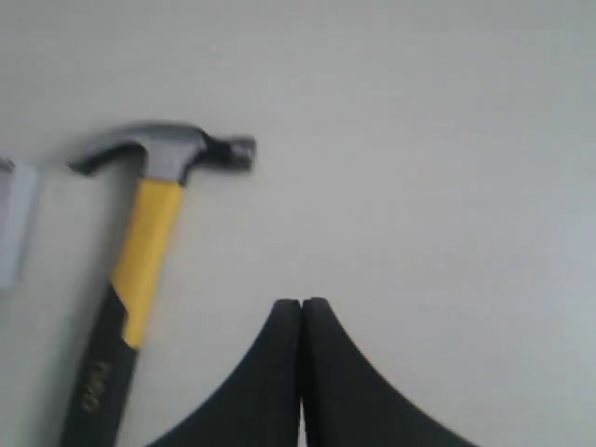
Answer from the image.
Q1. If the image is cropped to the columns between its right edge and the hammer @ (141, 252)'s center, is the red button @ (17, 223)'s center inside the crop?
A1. no

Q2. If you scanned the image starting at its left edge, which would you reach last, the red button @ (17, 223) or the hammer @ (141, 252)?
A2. the hammer

